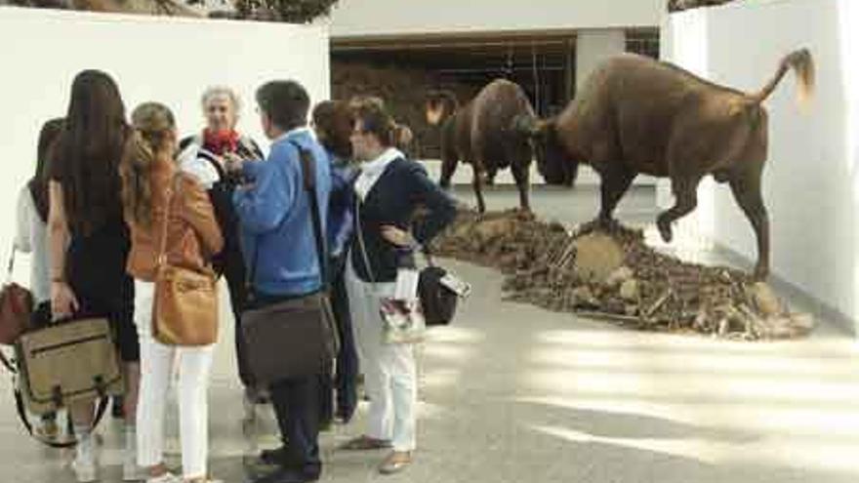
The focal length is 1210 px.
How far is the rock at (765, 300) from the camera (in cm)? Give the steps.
Endpoints: (757, 281), (775, 315)
Real size ~ 23.7 cm
Size in the image = sqrt((775 - 757)**2 + (315 - 281)**2) = 38 px
Depth = focal length * real size / size in the image = 1210 * 23.7 / 38 = 754.7 cm
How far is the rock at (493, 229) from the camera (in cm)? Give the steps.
Endpoints: (474, 230), (512, 227)
Real size ~ 34.3 cm
Size in the image = sqrt((512 - 474)**2 + (230 - 227)**2) = 38 px
Depth = focal length * real size / size in the image = 1210 * 34.3 / 38 = 1092.2 cm
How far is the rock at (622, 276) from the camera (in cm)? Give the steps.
Endpoints: (605, 280), (633, 277)
Real size ~ 18.9 cm
Size in the image = sqrt((633 - 605)**2 + (280 - 277)**2) = 28 px
Depth = focal length * real size / size in the image = 1210 * 18.9 / 28 = 816.8 cm
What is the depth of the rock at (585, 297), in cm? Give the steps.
Endpoints: (572, 295), (602, 295)
Real size ~ 20.7 cm
Size in the image = 602 - 572 = 30 px
Depth = focal length * real size / size in the image = 1210 * 20.7 / 30 = 834.9 cm
